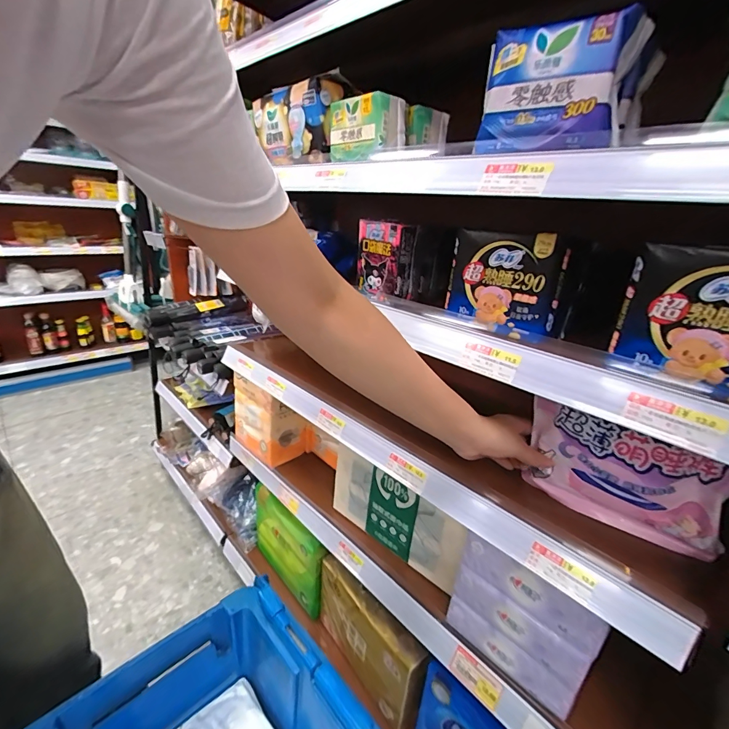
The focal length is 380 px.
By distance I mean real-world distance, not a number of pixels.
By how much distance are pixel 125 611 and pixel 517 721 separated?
103.3cm

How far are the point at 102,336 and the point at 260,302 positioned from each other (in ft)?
8.168

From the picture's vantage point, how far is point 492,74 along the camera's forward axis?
353 millimetres

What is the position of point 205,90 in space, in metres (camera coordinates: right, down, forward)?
(-0.092, -0.159, 0.218)

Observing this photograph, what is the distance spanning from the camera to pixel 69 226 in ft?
7.334

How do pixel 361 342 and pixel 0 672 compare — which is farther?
pixel 0 672

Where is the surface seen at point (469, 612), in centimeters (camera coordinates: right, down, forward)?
(14.7, 34.8, 52.6)

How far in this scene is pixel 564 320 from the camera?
0.415 metres

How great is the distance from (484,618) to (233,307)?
49.37 inches

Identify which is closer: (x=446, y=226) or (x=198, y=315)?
(x=446, y=226)

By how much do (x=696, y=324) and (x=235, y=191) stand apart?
363mm

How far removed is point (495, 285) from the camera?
420 mm

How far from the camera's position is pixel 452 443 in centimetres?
44.0

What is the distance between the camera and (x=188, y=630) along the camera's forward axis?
295 millimetres

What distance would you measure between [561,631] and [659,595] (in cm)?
13.8

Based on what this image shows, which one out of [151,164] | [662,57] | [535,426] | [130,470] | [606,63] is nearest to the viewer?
[151,164]

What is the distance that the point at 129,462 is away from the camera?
1.626 metres

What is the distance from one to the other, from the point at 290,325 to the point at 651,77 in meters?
0.412

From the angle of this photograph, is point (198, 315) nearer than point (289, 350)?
No

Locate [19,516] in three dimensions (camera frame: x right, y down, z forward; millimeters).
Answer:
(-436, 193, 475)

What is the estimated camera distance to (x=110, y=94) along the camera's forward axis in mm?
205

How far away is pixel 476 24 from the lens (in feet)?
1.814

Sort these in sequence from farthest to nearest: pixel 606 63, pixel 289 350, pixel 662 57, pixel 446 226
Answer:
pixel 289 350
pixel 446 226
pixel 662 57
pixel 606 63
